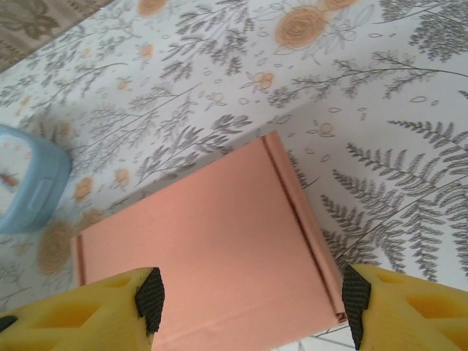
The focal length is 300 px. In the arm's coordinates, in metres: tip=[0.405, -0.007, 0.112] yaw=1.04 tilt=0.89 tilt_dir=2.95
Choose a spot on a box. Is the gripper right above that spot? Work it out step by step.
Box: at (233, 238)
Going straight down, the gripper lands at: (297, 282)
Offset right in the image ≈ -0.033 m
Offset up in the image ≈ 0.022 m
Image right, in the arm's axes = (cos(yaw), sin(yaw)) = (cos(1.04), sin(1.04)) = (0.506, 0.862)
Image up, in the arm's axes = (-sin(yaw), cos(yaw)) = (-0.862, 0.506)
Move = offset right * image right + offset up * image up = -0.033 * (0.506, 0.862) + 0.022 * (-0.862, 0.506) = (-0.036, -0.017) m
Target = tip + move = (0.405, -0.007) + (-0.036, -0.017) = (0.369, -0.024) m
Distance to move = sqrt((-0.036)^2 + (-0.017)^2) = 0.040 m
Lined up (within 0.02 m)? 0.040 >= 0.02, so no
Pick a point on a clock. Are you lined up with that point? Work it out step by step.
Clock: at (35, 165)
Going straight down, the gripper lands at: (297, 282)
Offset right in the image ≈ -0.221 m
Offset up in the image ≈ 0.095 m
Image right, in the arm's axes = (cos(yaw), sin(yaw)) = (cos(1.04), sin(1.04)) = (0.506, 0.862)
Image up, in the arm's axes = (-sin(yaw), cos(yaw)) = (-0.862, 0.506)
Move = offset right * image right + offset up * image up = -0.221 * (0.506, 0.862) + 0.095 * (-0.862, 0.506) = (-0.194, -0.142) m
Target = tip + move = (0.405, -0.007) + (-0.194, -0.142) = (0.211, -0.149) m
Distance to move = sqrt((-0.194)^2 + (-0.142)^2) = 0.240 m
Lined up (within 0.02 m)? 0.240 >= 0.02, so no
